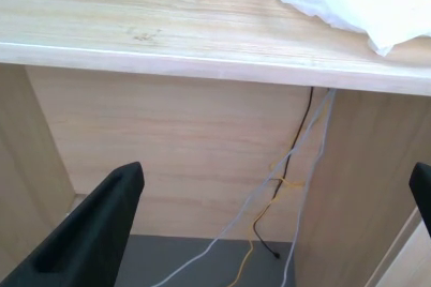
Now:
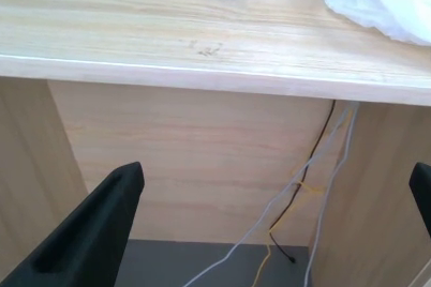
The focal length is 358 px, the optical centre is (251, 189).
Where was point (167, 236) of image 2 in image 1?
[152, 230]
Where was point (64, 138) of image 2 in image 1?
[46, 131]
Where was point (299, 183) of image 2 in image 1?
[281, 179]
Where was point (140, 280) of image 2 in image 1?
[125, 273]
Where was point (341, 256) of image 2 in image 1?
[318, 250]
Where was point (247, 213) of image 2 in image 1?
[230, 208]
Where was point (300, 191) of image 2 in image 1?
[282, 186]
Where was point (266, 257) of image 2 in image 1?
[248, 252]
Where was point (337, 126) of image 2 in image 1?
[314, 121]
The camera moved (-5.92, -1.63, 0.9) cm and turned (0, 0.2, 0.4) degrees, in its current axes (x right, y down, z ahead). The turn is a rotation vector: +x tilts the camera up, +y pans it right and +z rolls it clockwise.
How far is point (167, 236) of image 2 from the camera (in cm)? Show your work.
Same point in image 1: (152, 230)
Lens distortion: small
With the camera's turn undone = (152, 230) rotated by (0, -0.2, -0.4) degrees = (151, 231)
Disparity in x = 151 - 167 = -16 px
Pixels from centre = 151 - 251 = -100 px
Depth = (focal length · move right - pixels from centre · move ahead) / disparity = (358 · (-5.92) - (-100) · 0.9) / (-16) = (-2119.36 - (-90)) / (-16) = -2029.36 / (-16) = 126.8 cm
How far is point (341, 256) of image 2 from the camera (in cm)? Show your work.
Same point in image 1: (318, 250)
Lens distortion: small
With the camera's turn undone = (318, 250) rotated by (0, -0.2, -0.4) degrees = (317, 249)
Disparity in x = 317 - 341 = -24 px
Pixels from centre = 317 - 251 = 66 px
Depth = (focal length · move right - pixels from centre · move ahead) / disparity = (358 · (-5.92) - 66 · 0.9) / (-24) = (-2119.36 - 59.4) / (-24) = -2178.76 / (-24) = 90.8 cm
